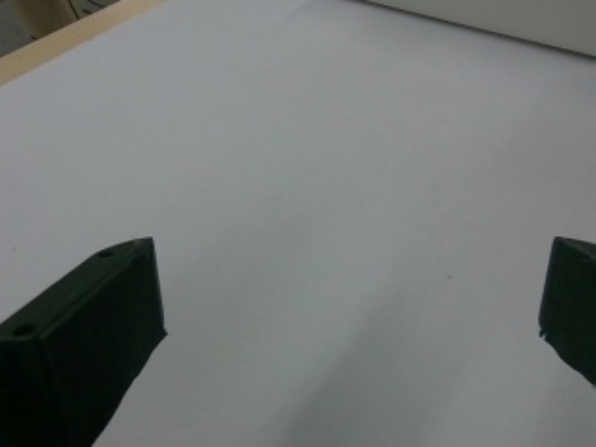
Depth reading at the spot at pixel (472, 395)? 152 mm.
Depth reading at the spot at pixel (216, 345)? 174 mm.
Depth reading at the spot at pixel (181, 205)? 228 mm.
Depth reading at the spot at pixel (434, 27)? 333 mm.
